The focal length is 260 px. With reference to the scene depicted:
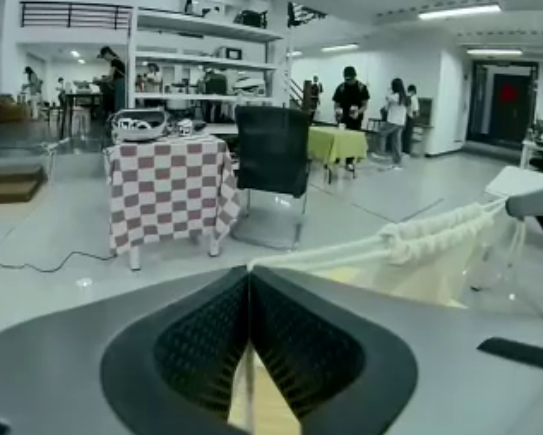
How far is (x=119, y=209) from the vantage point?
48.48 inches

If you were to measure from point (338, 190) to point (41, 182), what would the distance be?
3.408 metres

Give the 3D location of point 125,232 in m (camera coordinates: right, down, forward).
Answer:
(-0.776, 0.109, 1.302)

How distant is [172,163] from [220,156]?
275mm

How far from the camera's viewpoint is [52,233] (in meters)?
1.575

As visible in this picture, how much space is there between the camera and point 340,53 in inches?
200.32

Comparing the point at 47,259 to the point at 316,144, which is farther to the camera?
the point at 316,144

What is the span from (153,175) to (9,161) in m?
2.534

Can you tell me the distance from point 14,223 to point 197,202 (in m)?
1.599

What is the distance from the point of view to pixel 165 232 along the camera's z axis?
4.782 ft

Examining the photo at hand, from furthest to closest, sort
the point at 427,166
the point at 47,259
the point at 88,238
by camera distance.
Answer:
the point at 427,166, the point at 88,238, the point at 47,259

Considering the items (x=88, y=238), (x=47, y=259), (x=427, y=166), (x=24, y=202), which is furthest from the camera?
(x=427, y=166)

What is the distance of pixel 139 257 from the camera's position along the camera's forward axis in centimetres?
157.1

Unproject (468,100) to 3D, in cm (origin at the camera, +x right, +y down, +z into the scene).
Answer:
(493.9, -253.9, 517.4)

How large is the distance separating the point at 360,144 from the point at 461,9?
250.5cm

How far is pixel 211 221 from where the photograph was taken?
62.05 inches

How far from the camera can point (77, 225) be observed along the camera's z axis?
1.745 metres

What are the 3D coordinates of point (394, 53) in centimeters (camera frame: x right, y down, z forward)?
(270.2, -324.8, 447.7)

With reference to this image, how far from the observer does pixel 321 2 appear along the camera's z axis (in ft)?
10.555

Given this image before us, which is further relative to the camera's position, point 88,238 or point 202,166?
point 88,238

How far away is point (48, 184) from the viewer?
7.486 feet

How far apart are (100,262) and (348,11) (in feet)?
16.624

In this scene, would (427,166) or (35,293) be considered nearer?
(35,293)
